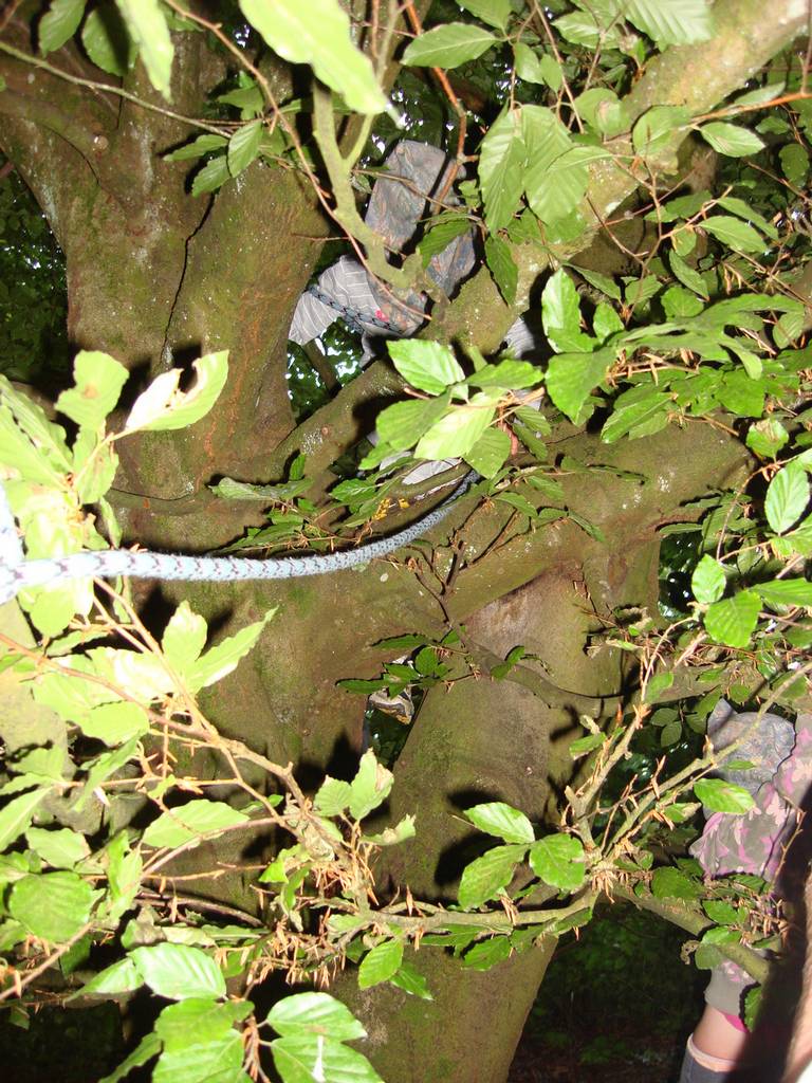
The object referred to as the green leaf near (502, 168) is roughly 8.5 centimetres long.
